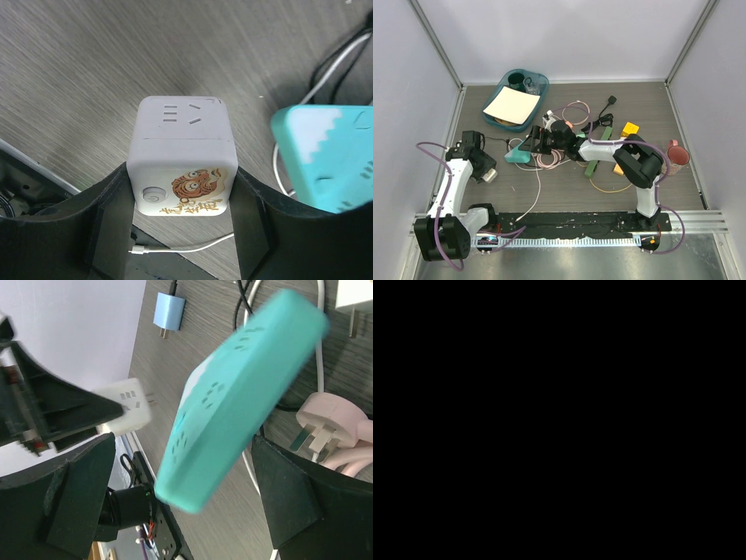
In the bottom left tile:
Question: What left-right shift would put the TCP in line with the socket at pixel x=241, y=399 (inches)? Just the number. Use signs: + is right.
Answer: 1.2

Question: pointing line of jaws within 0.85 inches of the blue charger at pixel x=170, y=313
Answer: No

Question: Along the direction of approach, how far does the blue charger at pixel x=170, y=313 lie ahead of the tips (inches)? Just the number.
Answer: 8.7

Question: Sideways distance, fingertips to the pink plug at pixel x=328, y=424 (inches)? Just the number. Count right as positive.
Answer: 3.3

